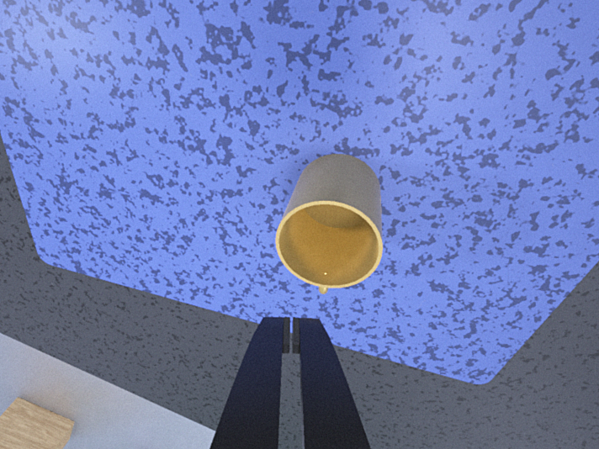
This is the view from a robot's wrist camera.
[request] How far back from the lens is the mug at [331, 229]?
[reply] 38.6 cm
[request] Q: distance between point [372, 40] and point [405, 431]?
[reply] 60.5 cm
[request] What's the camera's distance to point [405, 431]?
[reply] 59.3 cm
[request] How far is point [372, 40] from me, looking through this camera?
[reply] 28.9 cm
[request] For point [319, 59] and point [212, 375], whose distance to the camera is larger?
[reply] point [212, 375]
